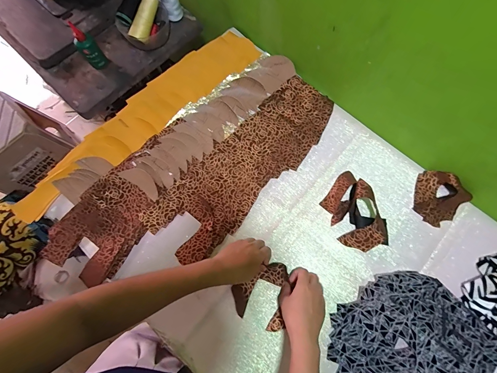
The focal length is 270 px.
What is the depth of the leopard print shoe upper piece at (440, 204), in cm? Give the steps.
Endpoints: (413, 198), (472, 198)
True size ≈ 11.8 cm
Apparent size = 472 − 413 = 59 px
Depth = focal length × true size ÷ apparent size = 270 × 11.8 ÷ 59 = 54.0 cm
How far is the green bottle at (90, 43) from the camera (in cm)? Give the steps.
Endpoints: (67, 21), (107, 66)
True size ≈ 14.2 cm
Apparent size = √((107 − 67)² + (66 − 21)²) = 60 px
Depth = focal length × true size ÷ apparent size = 270 × 14.2 ÷ 60 = 63.9 cm
